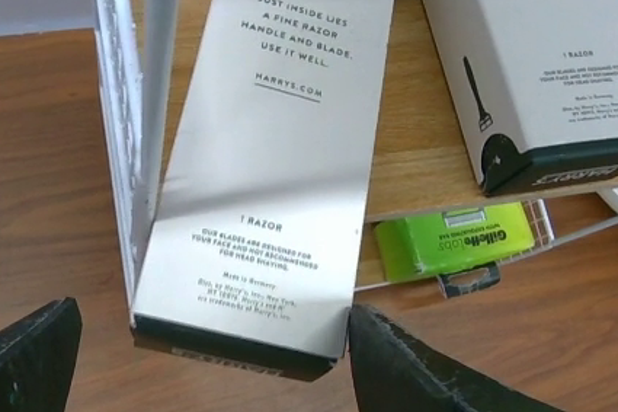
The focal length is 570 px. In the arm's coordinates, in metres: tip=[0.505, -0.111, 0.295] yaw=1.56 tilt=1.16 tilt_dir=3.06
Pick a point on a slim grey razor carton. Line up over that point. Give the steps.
Slim grey razor carton: pixel (249, 274)
Where the gripper would land: (212, 315)
Error right in the image ≈ 0.009 m
Error up in the image ≈ 0.009 m
Image right, in the arm's axes = (cos(yaw), sin(yaw)) = (cos(1.56), sin(1.56)) = (0.011, 1.000)
Image up, in the arm's axes = (-sin(yaw), cos(yaw)) = (-1.000, 0.011)
Move = error right * image right + error up * image up = 0.009 * (0.011, 1.000) + 0.009 * (-1.000, 0.011) = (-0.009, 0.009) m
Goal = tip + move = (0.505, -0.111) + (-0.009, 0.009) = (0.496, -0.102) m
Distance to move = sqrt((-0.009)^2 + 0.009^2) = 0.013 m
Lined up before moving (within 0.02 m)? 0.013 < 0.02, so yes
